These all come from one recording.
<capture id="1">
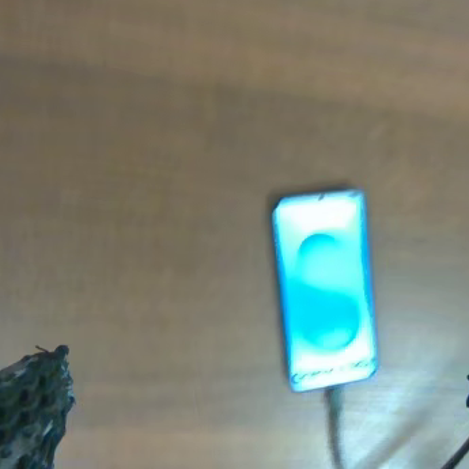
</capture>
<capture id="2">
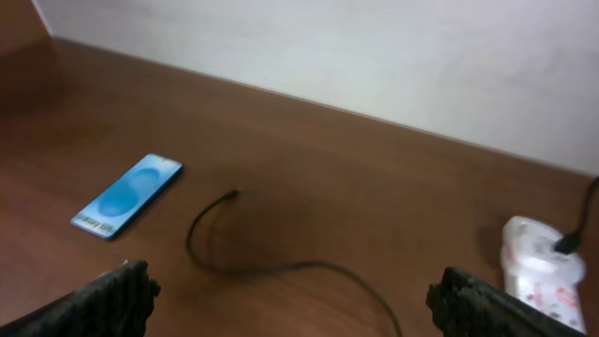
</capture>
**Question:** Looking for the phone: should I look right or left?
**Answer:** Left

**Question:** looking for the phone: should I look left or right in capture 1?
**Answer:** Right

